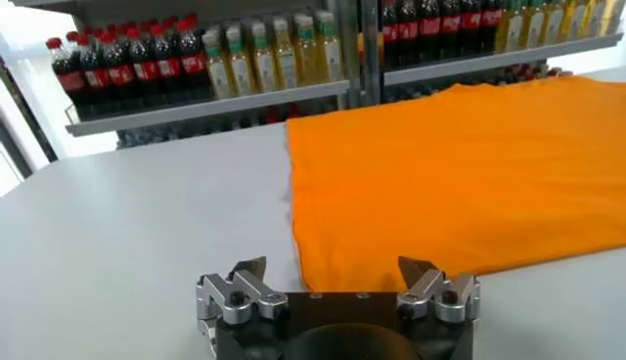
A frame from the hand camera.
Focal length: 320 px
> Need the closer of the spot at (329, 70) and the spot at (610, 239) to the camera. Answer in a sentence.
Of the spot at (329, 70) and the spot at (610, 239), nearest the camera position is the spot at (610, 239).
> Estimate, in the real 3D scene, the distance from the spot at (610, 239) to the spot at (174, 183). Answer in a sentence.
The vector from the spot at (610, 239) to the spot at (174, 183) has a length of 434 mm.
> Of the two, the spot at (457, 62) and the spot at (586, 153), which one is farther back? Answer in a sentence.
When the spot at (457, 62) and the spot at (586, 153) are compared by camera distance, the farther is the spot at (457, 62).
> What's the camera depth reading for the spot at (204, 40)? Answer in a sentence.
In this image, the depth of the spot at (204, 40) is roughly 951 mm.
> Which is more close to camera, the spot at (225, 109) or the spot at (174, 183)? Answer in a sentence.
Between the spot at (225, 109) and the spot at (174, 183), the one more in the foreground is the spot at (174, 183).
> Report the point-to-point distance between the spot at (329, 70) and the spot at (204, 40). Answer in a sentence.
The distance from the spot at (329, 70) to the spot at (204, 40) is 386 mm.
